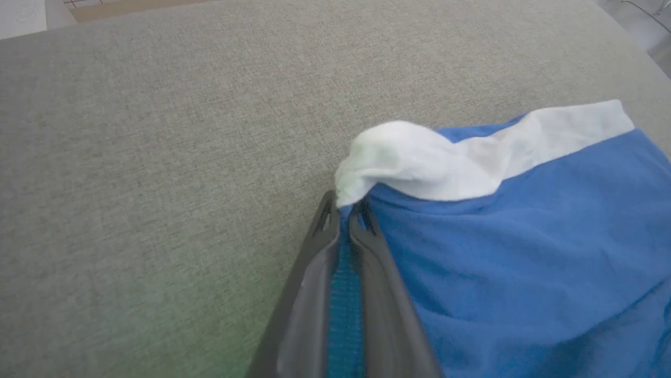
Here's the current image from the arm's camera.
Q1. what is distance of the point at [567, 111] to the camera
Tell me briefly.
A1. The point at [567, 111] sits about 16 centimeters away.

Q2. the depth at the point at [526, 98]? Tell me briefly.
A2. I'd say 19 centimeters.

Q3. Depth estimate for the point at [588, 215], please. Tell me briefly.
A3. Depth: 14 centimeters.

